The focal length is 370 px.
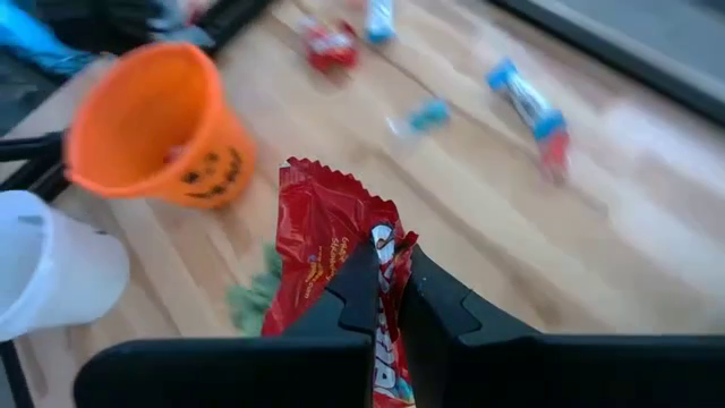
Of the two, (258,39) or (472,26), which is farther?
(258,39)

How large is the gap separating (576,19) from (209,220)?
18.98 inches

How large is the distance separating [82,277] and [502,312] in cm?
45.2

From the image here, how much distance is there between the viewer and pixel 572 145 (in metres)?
0.373

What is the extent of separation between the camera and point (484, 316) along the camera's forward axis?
0.212 feet

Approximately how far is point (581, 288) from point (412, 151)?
0.695 feet

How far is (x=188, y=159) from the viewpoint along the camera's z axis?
31.8 cm

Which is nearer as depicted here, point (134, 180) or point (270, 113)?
point (134, 180)

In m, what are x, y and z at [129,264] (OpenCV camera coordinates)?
(-0.286, 0.078, 0.454)

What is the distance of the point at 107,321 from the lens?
0.435 metres

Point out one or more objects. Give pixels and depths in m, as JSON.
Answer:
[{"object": "crumpled wrapper", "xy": [383, 260], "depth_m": 0.096}, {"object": "red candy packet", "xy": [323, 245], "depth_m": 0.118}]

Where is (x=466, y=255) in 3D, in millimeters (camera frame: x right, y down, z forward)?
(104, 53, 363)

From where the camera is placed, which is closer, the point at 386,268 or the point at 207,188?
the point at 386,268

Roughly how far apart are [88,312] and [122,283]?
44 mm

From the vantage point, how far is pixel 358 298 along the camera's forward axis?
0.072 m

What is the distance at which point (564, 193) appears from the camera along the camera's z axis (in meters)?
0.359

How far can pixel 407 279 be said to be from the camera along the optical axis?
8.4cm

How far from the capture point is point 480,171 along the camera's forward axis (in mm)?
387
